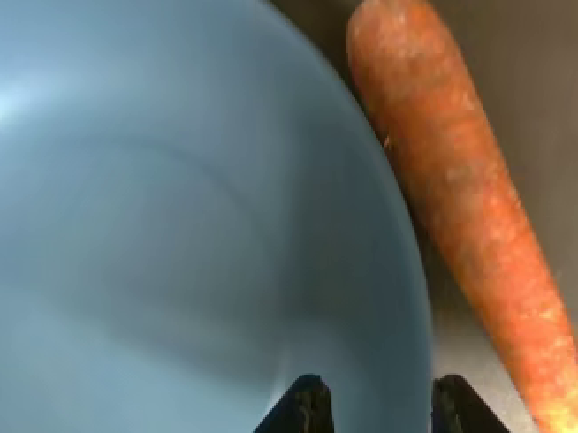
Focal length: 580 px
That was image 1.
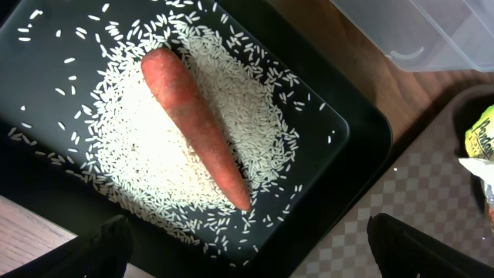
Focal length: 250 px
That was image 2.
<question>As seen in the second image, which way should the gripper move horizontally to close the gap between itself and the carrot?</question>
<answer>Left.</answer>
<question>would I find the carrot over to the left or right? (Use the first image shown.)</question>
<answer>Right.</answer>
